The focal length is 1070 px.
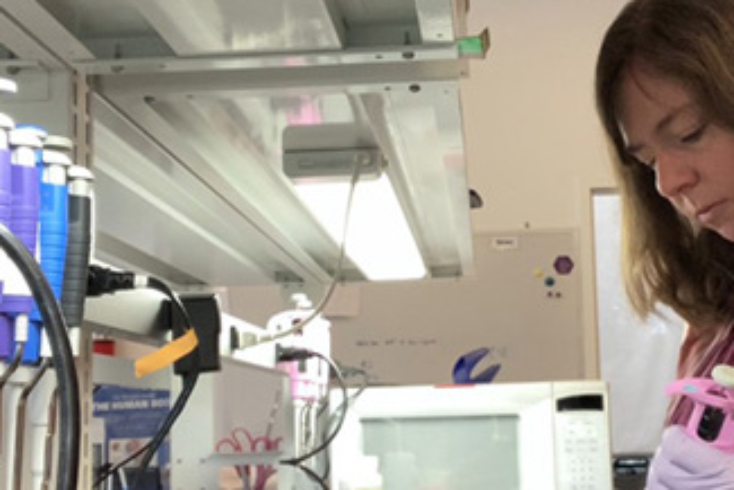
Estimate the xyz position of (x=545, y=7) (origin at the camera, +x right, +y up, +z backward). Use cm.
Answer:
(69, 92, -414)

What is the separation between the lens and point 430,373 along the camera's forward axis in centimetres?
408

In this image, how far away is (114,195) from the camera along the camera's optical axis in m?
1.83

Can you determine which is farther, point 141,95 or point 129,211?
point 129,211

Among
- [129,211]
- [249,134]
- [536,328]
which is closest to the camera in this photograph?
[249,134]

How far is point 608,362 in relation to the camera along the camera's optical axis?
4.06m

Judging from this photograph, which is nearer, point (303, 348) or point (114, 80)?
point (114, 80)

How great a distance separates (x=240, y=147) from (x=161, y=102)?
0.24 m

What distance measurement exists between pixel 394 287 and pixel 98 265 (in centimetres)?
317

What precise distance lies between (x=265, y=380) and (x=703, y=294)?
2935 mm

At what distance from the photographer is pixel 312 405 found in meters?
2.44

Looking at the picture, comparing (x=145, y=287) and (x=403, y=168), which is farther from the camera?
(x=403, y=168)

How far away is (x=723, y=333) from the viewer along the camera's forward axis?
1409 mm

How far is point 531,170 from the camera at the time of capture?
4.11 meters

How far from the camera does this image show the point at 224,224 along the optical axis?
6.98 feet

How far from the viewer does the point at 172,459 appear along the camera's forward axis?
6.68 ft

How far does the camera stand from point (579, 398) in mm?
2505

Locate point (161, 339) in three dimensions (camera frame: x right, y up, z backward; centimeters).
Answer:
(-24, -11, -127)

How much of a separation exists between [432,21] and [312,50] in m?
0.16

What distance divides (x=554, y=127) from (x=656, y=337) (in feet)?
2.95

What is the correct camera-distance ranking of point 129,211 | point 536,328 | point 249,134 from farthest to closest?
point 536,328 > point 129,211 > point 249,134

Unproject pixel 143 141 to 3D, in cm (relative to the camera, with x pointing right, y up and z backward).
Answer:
(-30, 14, -148)

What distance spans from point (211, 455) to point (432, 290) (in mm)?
2133
